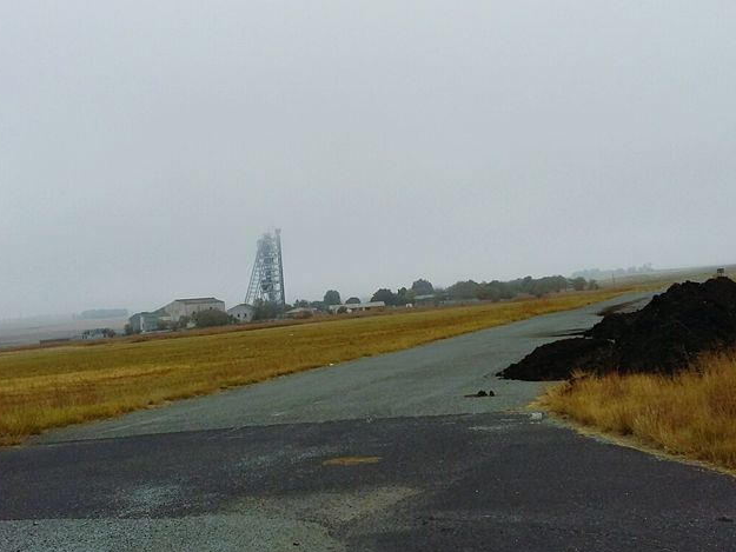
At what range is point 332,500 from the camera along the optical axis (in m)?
7.52

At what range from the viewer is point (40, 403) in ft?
69.5

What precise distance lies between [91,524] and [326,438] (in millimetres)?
4785

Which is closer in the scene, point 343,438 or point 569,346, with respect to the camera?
point 343,438

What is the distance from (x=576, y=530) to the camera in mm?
5965

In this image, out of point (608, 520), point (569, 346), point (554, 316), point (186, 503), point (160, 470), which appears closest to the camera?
point (608, 520)

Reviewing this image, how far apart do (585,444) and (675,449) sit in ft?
3.40

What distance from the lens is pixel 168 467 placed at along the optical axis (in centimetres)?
980

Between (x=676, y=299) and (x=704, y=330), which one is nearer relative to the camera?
(x=704, y=330)

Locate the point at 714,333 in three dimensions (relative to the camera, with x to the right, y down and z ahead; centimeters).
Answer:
(658, 109, 1609)

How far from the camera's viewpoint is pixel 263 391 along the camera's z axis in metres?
20.9

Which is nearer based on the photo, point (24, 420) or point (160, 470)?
point (160, 470)

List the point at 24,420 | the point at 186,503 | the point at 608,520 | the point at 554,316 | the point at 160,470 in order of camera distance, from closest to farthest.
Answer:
the point at 608,520, the point at 186,503, the point at 160,470, the point at 24,420, the point at 554,316

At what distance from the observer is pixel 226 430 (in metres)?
13.2

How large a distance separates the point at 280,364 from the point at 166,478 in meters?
22.1

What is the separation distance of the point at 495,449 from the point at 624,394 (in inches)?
135

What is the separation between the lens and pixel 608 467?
319 inches

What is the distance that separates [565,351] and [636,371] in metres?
4.55

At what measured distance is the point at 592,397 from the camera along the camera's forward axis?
12142 mm

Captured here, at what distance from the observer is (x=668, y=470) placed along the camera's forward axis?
25.9ft

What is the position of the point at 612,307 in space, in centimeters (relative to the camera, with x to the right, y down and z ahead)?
(1752, 224, 6034)

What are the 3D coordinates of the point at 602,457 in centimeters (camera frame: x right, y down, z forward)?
(239, 185, 870)

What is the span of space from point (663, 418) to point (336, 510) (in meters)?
4.62
